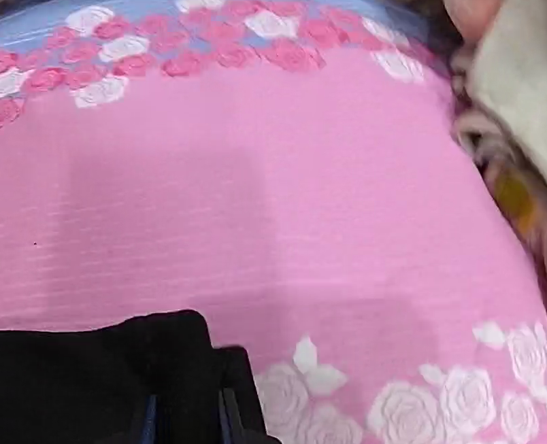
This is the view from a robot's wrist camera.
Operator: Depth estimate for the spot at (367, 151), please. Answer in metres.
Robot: 0.202 m.
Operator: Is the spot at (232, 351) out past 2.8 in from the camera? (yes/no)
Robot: Yes.
